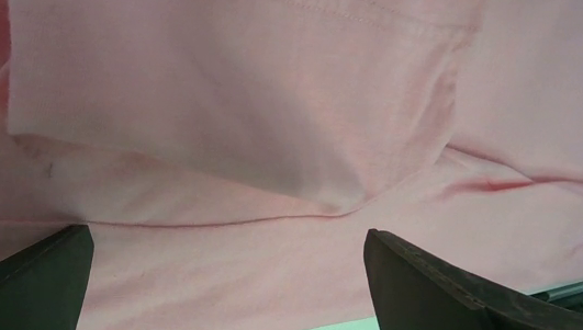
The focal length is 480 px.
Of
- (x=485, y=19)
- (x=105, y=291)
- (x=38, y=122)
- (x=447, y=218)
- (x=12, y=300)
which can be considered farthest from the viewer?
(x=447, y=218)

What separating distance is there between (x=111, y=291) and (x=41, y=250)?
0.059 metres

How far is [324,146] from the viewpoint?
0.187m

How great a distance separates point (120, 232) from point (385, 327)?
88 millimetres

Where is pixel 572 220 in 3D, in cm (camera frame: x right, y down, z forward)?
(21.6, 4.4, 39.3)

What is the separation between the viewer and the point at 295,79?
16.4 centimetres

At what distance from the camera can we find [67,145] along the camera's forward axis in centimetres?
12.7

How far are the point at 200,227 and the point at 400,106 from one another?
9.6cm

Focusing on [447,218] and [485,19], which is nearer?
[485,19]

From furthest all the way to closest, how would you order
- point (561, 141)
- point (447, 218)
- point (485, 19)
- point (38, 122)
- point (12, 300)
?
point (561, 141) → point (447, 218) → point (485, 19) → point (38, 122) → point (12, 300)

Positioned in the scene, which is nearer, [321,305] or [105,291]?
[105,291]

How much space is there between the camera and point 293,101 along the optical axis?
16.9 cm

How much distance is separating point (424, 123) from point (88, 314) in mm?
160

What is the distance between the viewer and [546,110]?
278 mm

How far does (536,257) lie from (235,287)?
0.288 meters

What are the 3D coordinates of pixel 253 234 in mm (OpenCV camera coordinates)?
(-16, 28, 190)

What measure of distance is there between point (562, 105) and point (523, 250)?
12.7cm

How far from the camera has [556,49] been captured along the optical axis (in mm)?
252

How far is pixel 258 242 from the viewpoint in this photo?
19.5 cm

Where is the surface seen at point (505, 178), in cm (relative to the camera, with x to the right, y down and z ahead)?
(12.2, 0.8, 29.0)

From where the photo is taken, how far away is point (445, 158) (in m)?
0.243

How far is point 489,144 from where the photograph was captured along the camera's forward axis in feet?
0.860
